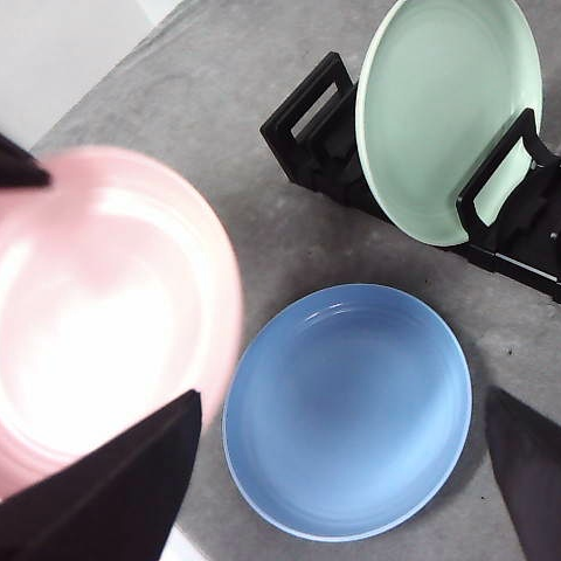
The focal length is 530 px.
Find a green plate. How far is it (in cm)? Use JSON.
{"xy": [450, 73], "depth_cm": 41.3}
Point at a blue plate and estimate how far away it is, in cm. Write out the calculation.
Position in the image: (348, 406)
Opposite edges: (224, 412), (470, 412)
Size in the image = 470 - 224 = 246 px
Real size: about 19.1 cm
Depth = focal length * real size / size in the image = 530 * 19.1 / 246 = 41.2 cm
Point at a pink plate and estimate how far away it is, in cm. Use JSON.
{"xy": [102, 283], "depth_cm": 31.9}
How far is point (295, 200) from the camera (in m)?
0.567
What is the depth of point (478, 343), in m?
0.416
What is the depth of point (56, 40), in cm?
139.6
